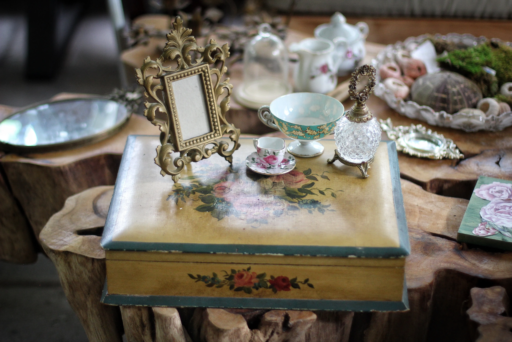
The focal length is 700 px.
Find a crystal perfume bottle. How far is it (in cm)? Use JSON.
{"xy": [358, 126], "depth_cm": 84.9}
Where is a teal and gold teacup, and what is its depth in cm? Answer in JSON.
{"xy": [303, 119], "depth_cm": 92.9}
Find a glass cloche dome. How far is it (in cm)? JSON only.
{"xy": [263, 70], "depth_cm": 125.7}
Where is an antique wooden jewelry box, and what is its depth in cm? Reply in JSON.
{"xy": [257, 235], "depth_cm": 78.6}
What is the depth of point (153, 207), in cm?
82.7
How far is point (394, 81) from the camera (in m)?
1.137
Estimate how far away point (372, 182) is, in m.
0.863
